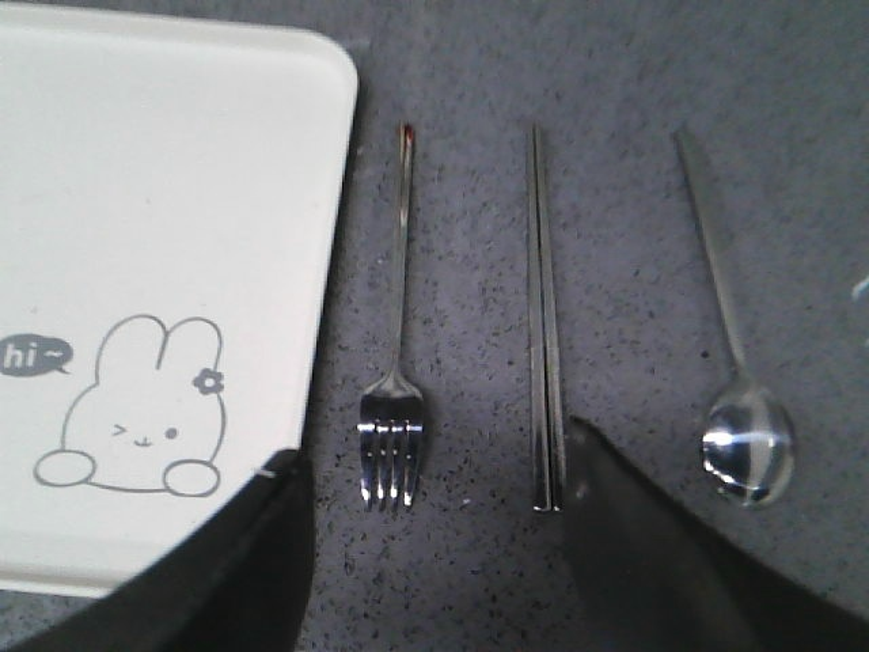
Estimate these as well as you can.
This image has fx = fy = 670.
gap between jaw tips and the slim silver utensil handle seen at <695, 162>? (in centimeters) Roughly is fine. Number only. 27
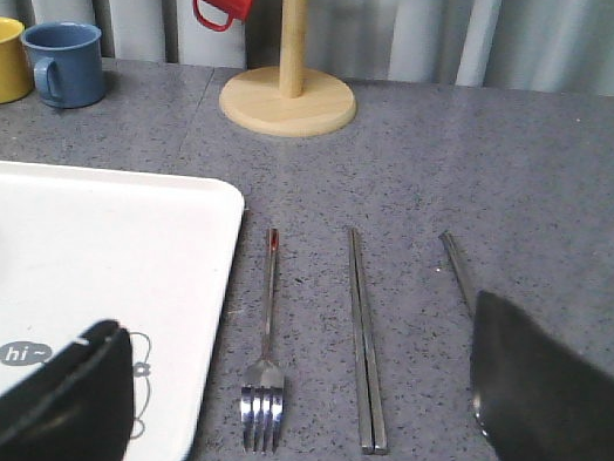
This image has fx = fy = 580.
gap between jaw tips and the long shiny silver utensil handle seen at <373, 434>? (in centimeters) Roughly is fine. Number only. 23
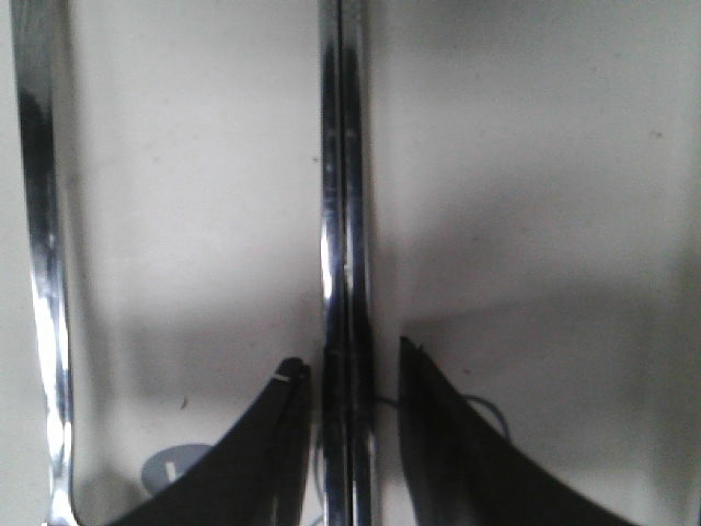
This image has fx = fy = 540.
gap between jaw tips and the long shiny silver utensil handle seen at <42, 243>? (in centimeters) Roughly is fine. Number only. 8
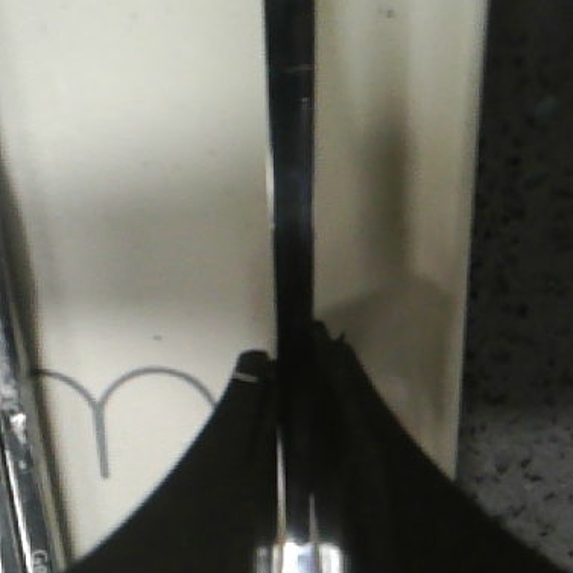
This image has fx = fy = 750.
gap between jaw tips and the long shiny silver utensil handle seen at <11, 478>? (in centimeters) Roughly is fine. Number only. 6
